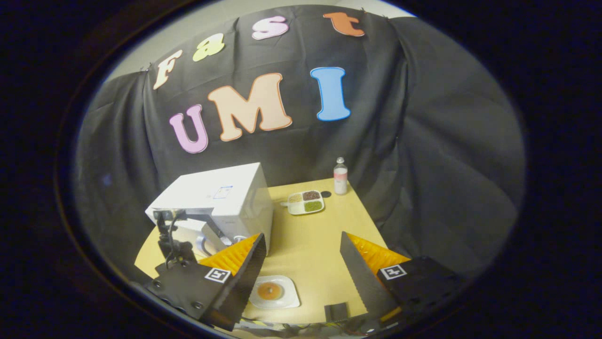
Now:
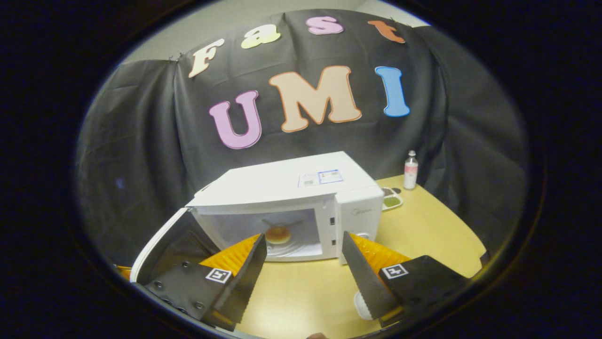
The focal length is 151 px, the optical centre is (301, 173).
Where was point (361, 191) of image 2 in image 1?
[228, 209]
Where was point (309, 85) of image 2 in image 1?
[241, 98]
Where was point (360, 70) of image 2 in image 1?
[294, 75]
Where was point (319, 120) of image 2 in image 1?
[251, 129]
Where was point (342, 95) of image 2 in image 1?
[272, 104]
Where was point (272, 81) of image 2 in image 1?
[210, 96]
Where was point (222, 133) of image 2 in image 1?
[180, 140]
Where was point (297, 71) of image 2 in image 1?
[232, 84]
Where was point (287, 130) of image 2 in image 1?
[224, 139]
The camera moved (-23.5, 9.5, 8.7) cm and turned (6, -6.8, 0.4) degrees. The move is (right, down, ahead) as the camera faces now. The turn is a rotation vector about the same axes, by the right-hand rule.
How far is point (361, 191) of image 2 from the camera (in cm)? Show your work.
Same point in image 1: (228, 209)
Lens distortion: too large to triangulate
Depth ≈ 23.4 cm
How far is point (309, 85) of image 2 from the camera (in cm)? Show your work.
Same point in image 1: (241, 98)
Lens distortion: too large to triangulate
Depth ≈ 54.4 cm
